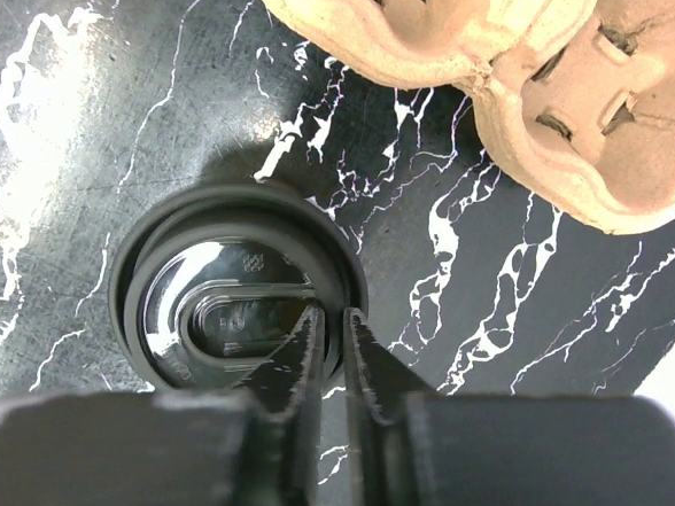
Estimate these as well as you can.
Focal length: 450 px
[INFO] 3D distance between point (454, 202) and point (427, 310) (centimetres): 6.5
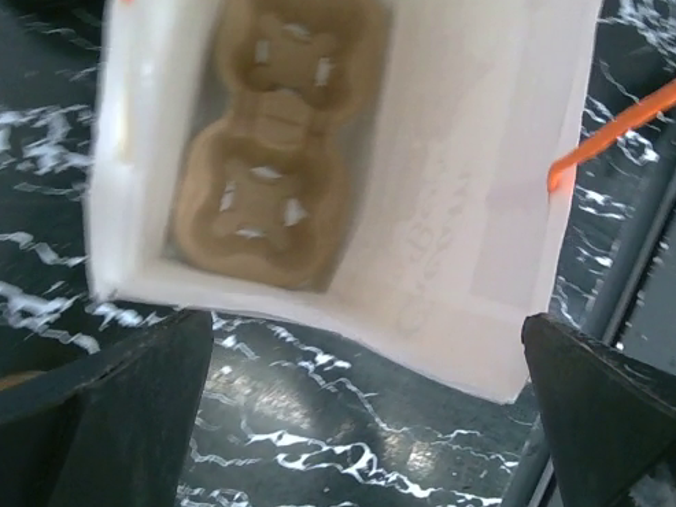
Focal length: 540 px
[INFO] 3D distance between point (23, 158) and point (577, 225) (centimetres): 42.4
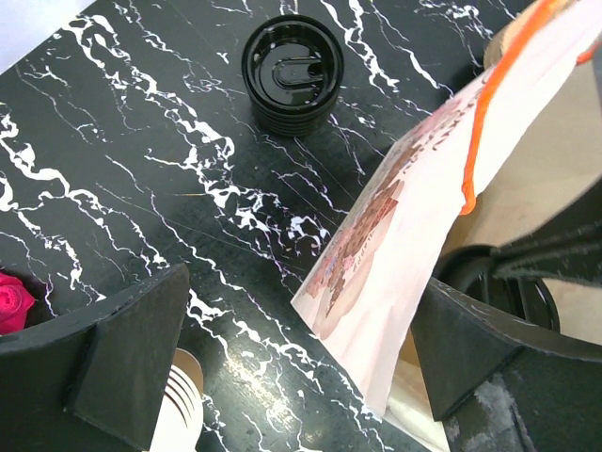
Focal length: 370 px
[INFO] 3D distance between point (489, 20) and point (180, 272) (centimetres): 47.5
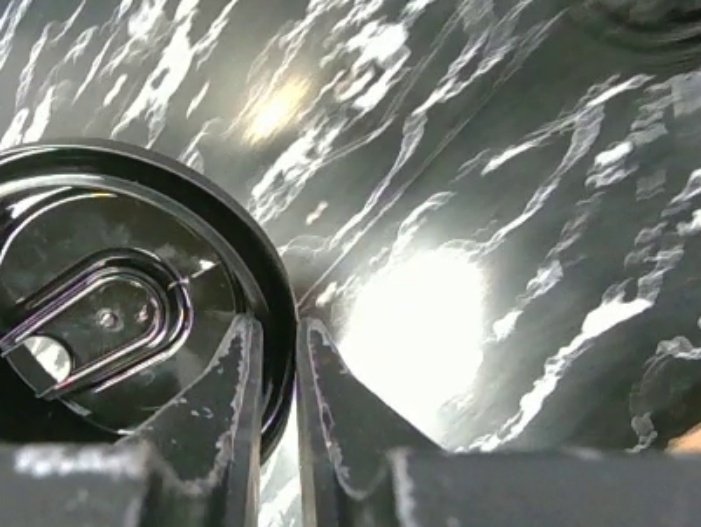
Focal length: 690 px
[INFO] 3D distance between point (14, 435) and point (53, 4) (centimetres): 36.6
